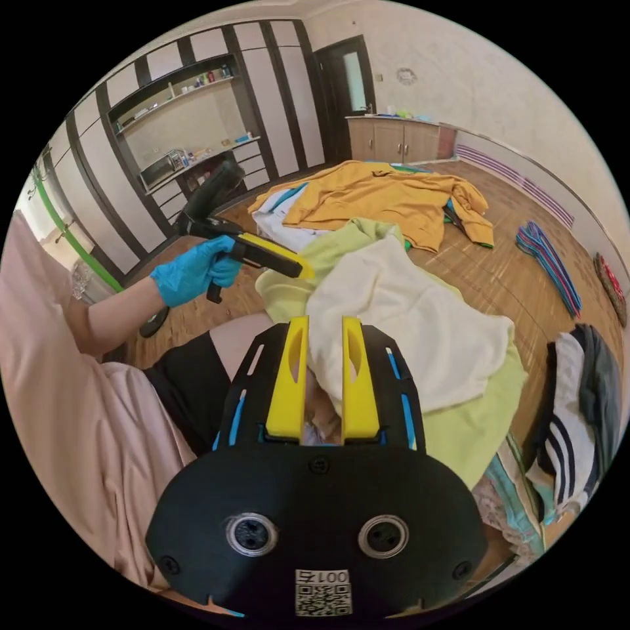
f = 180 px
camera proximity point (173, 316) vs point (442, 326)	Point (442, 326).
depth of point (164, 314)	1334 millimeters.
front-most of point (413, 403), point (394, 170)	Point (413, 403).
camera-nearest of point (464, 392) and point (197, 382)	Point (464, 392).
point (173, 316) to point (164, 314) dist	135 millimeters.
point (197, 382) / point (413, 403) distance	280 millimeters.
